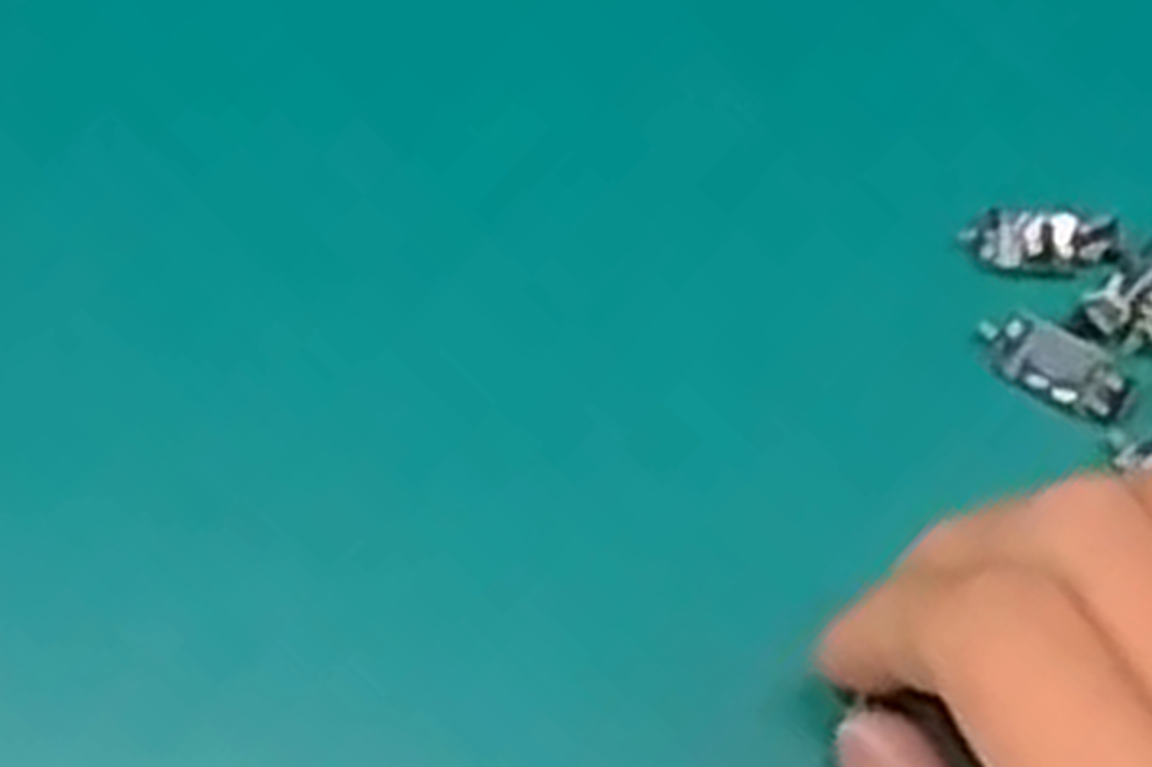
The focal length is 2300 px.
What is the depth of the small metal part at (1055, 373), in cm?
37.6
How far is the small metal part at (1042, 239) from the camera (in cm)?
38.5
